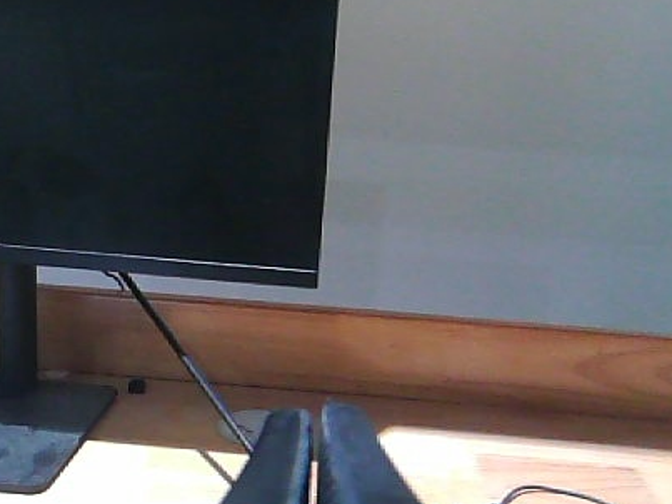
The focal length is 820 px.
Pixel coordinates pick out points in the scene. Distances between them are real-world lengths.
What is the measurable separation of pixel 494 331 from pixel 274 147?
0.32m

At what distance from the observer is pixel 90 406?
2.342ft

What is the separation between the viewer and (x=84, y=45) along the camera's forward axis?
22.34 inches

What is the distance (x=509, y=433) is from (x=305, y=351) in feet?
0.66

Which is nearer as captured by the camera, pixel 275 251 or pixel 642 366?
pixel 275 251

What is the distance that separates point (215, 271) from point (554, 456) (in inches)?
13.18

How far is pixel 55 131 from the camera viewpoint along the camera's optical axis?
58.0 centimetres

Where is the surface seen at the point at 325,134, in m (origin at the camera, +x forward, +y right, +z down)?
(0.571, -0.007, -0.081)

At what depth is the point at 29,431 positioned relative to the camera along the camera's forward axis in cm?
66.1

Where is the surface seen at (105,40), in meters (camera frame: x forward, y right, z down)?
(0.566, -0.157, -0.145)

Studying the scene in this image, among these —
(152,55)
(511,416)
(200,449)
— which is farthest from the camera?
(511,416)

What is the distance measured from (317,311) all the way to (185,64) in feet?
0.97

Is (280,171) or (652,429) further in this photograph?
(652,429)

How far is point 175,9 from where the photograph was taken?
0.56 meters

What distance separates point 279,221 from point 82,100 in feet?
0.53

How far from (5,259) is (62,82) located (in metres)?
0.14

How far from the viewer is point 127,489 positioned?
602mm

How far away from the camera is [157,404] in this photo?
747 mm

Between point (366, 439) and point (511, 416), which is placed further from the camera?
point (511, 416)

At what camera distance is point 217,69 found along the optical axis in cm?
56.7

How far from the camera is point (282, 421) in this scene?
10.9 centimetres

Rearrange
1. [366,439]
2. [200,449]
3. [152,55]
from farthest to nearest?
[200,449] → [152,55] → [366,439]

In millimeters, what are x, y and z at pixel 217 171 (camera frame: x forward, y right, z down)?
(580, -83, -57)
